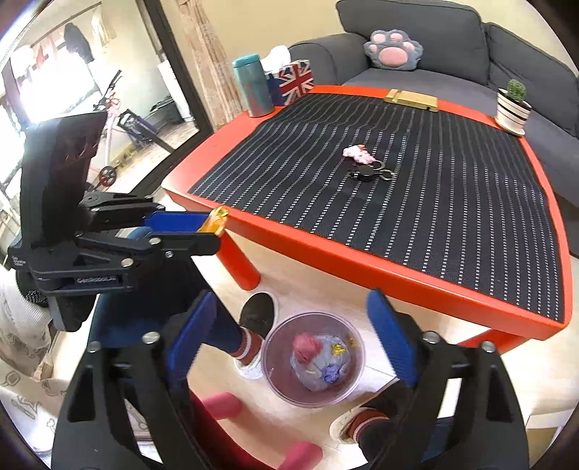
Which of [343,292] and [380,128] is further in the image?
[343,292]

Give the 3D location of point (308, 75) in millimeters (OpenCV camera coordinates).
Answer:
(55, -457, 521)

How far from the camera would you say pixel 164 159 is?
1348 mm

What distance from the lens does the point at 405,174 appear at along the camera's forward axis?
0.859ft

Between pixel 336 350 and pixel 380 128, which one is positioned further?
pixel 336 350

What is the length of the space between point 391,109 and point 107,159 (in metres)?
1.789

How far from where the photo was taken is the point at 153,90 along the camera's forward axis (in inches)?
81.80

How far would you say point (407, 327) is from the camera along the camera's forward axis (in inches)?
3.13

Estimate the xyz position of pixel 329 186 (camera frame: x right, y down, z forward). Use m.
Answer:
(0.052, -0.061, 0.277)

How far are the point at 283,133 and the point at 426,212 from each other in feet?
0.961

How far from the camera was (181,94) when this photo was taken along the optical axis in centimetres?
126.9

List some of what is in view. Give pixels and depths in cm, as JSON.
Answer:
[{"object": "bin", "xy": [274, 376], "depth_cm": 41.4}, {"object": "orange toy", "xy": [214, 221], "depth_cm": 16.5}]

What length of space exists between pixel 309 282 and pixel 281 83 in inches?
23.39

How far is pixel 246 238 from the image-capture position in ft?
0.994

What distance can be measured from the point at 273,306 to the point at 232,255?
0.209m

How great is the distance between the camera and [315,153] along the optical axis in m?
0.331

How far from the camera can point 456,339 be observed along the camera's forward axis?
1.524ft

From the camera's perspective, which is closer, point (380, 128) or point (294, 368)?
point (380, 128)
